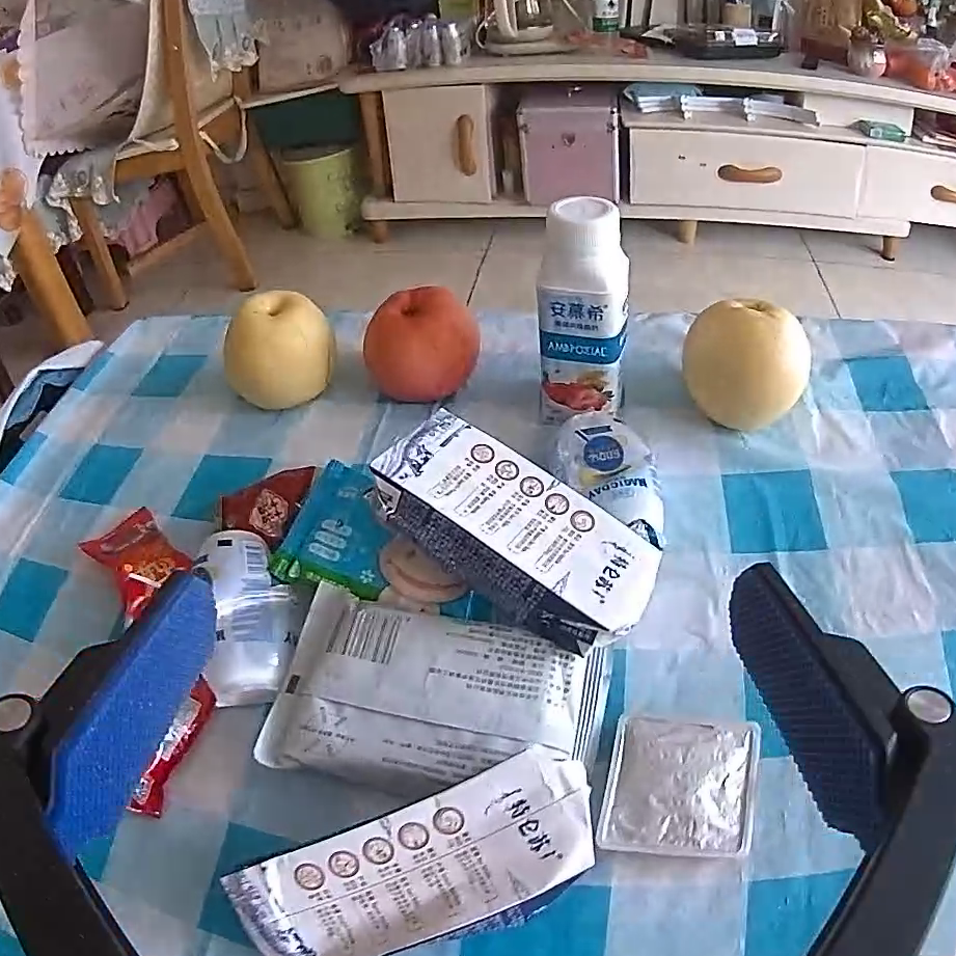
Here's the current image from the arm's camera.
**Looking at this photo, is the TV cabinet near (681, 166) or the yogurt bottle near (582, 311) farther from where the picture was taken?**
The TV cabinet.

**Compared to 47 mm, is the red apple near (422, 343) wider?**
Yes.

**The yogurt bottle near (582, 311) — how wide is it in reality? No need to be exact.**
Approx. 50 mm.

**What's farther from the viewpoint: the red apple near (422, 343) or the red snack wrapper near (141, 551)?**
The red apple.

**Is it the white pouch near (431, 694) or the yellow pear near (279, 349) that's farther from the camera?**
The yellow pear.

